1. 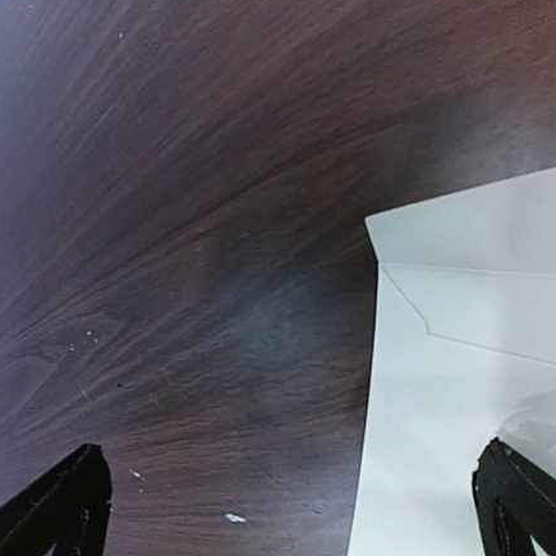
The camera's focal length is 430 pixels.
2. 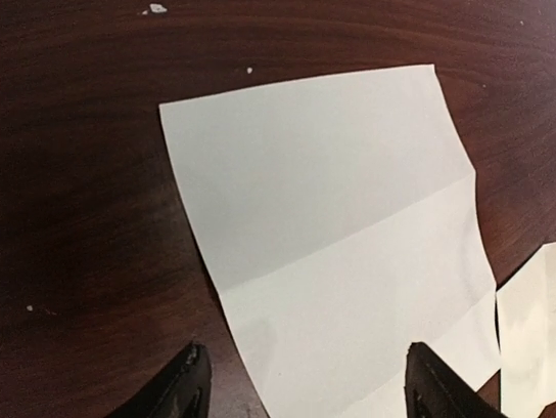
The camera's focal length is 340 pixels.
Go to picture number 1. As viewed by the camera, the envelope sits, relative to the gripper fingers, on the right.
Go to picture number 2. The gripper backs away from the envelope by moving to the left.
